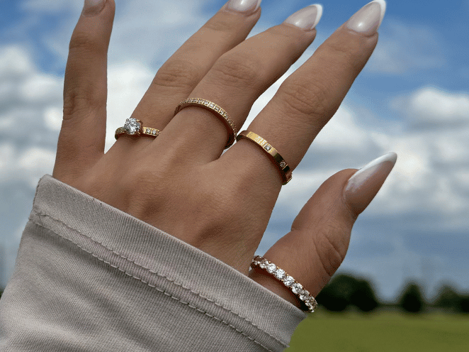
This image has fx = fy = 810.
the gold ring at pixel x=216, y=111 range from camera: 27 cm
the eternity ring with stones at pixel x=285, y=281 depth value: 26 cm
